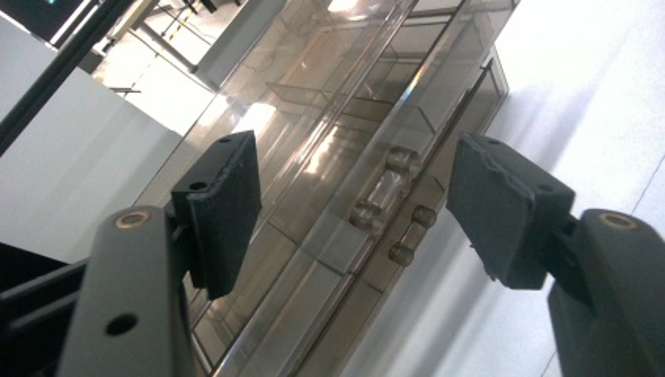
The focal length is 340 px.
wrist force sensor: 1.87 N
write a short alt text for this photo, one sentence a robot gripper reaches toward a clear plastic drawer unit on a white surface.
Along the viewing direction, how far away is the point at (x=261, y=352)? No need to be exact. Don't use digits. fifteen centimetres
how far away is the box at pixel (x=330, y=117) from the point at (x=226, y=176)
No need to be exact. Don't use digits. seven centimetres
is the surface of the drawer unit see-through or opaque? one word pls see-through
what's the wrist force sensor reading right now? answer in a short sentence the wrist force sensor reads 1.87 N.
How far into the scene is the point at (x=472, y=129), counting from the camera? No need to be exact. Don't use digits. twenty-one centimetres
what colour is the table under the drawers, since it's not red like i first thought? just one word white
